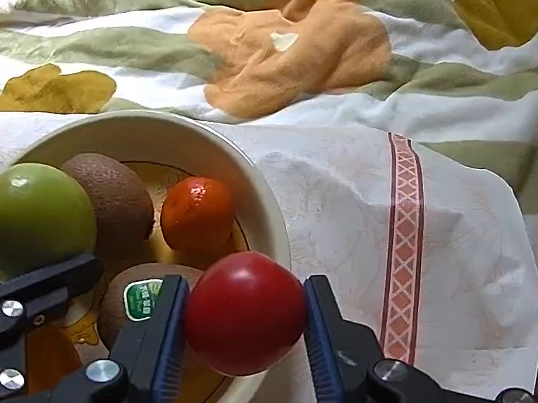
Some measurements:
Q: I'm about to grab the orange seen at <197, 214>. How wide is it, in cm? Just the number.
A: 3.5
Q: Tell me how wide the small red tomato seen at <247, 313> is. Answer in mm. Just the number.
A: 29
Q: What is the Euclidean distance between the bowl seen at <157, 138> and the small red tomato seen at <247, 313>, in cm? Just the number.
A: 16.0
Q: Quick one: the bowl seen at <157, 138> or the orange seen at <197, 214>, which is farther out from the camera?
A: bowl
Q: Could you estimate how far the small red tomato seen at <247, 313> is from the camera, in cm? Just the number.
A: 10.1
